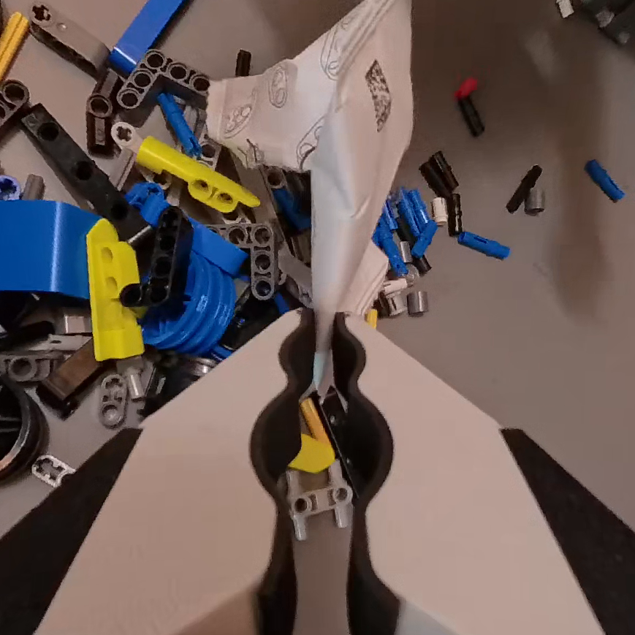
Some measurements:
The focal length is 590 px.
Compute the depth of the surface at x=394, y=308 in camera coordinates. Spell it out. -> Two hundred twenty-five millimetres.
Let me know the depth of the surface at x=324, y=162. Spell it out. -> One hundred twenty-three millimetres.
What's the distance between the surface at x=324, y=162 and the surface at x=272, y=127? Spell it out. -> Thirty-six millimetres.
I need to know which is nearer the camera, the surface at x=137, y=234 or the surface at x=554, y=1. -> The surface at x=137, y=234.
In this image, which is closer: the surface at x=272, y=127 or the surface at x=567, y=245? -> The surface at x=272, y=127.
How far into the scene is the surface at x=568, y=43, counting from the camera? Spell it out. -> Two hundred eighty-nine millimetres.
Checking: how far is the surface at x=567, y=245 from the surface at x=137, y=234? Spell it out. -> One hundred ninety-six millimetres.
